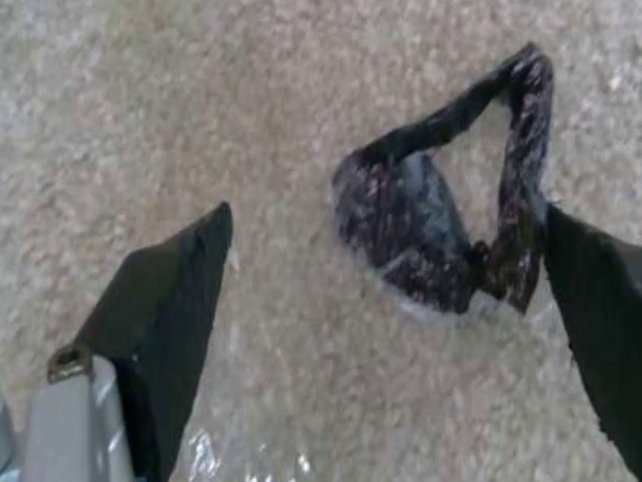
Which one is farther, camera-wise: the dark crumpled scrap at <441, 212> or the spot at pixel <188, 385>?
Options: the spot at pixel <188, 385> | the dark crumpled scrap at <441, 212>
the dark crumpled scrap at <441, 212>
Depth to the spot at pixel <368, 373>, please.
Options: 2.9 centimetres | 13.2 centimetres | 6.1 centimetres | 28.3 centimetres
13.2 centimetres
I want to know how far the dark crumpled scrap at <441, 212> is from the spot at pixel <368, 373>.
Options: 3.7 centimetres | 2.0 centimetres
3.7 centimetres
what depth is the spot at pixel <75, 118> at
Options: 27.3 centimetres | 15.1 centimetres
15.1 centimetres
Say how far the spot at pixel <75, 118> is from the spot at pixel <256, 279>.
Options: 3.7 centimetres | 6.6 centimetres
6.6 centimetres
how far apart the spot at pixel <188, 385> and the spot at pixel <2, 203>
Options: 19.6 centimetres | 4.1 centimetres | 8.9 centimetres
8.9 centimetres
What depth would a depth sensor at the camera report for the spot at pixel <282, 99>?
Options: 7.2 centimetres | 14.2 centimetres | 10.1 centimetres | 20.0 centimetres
14.2 centimetres
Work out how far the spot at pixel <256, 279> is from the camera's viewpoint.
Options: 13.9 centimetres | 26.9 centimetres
13.9 centimetres
